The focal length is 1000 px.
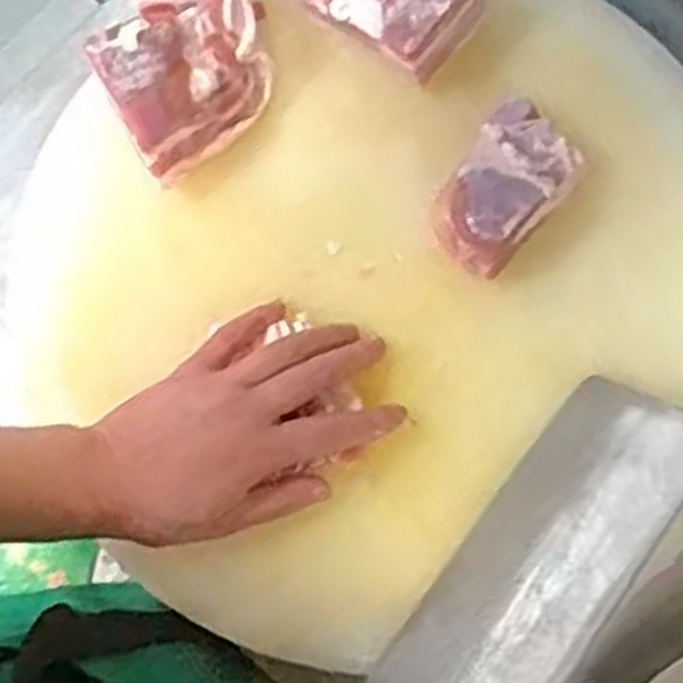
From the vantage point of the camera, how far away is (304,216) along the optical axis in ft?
2.04

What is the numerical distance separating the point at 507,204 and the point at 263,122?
0.17 metres

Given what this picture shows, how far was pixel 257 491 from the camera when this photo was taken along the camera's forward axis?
55.1 cm

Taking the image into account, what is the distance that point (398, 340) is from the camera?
1.983 ft

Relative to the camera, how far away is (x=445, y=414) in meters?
0.59

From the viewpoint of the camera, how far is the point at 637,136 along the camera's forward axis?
63.7 cm

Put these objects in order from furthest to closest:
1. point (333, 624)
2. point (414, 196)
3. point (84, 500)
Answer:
point (414, 196), point (333, 624), point (84, 500)

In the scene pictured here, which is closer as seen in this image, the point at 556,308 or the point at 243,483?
the point at 243,483

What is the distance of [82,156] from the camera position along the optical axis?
634 mm

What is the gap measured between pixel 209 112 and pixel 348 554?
27.4 cm

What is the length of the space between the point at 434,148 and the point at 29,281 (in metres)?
0.27

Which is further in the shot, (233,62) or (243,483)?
(233,62)

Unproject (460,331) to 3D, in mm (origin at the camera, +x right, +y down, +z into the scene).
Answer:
(71, -6, 603)

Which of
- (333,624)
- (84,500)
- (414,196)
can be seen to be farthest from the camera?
(414,196)

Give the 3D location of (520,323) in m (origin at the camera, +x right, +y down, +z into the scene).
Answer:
(0.107, -0.011, 0.602)

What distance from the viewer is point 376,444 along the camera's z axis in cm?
58.9

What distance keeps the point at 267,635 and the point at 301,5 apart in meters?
0.39

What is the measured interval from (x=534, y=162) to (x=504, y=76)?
79 millimetres

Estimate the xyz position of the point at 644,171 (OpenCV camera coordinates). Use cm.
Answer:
(18.9, -10.6, 63.1)

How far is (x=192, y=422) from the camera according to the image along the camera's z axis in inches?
20.91

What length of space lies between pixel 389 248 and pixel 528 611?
0.23 meters

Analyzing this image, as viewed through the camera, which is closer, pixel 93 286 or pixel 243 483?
pixel 243 483

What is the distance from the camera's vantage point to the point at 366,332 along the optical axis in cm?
59.1
